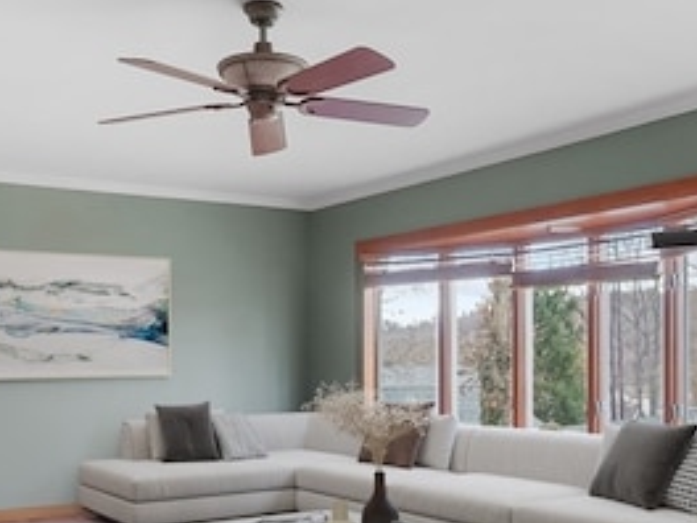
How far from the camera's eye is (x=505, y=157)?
6.22 meters

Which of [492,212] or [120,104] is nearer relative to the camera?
[120,104]

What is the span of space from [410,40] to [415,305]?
3.37m

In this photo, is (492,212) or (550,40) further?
(492,212)

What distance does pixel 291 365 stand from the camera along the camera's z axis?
7.97 metres

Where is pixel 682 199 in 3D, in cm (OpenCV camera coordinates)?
(176, -31, 502)

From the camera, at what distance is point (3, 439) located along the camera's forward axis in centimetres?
653

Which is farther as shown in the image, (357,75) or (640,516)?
(640,516)

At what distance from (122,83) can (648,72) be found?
2.50 m

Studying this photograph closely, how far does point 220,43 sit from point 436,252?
3.13m

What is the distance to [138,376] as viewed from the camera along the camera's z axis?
7.13 meters

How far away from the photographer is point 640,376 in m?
5.47

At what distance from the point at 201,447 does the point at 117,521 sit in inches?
29.4

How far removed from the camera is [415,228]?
698cm

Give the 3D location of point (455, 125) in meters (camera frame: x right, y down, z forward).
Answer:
(0.62, -0.77, 5.57)

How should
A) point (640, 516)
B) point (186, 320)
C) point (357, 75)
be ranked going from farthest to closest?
point (186, 320), point (640, 516), point (357, 75)

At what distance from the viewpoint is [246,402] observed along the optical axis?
767cm

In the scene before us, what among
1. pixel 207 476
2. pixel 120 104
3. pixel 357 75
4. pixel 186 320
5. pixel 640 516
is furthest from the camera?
pixel 186 320

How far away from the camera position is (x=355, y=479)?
5.68 metres

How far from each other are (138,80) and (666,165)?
2.78 meters

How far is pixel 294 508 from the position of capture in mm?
6245

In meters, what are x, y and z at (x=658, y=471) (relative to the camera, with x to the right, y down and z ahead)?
(1.45, 0.98, 4.29)

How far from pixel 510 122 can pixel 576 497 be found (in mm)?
2176
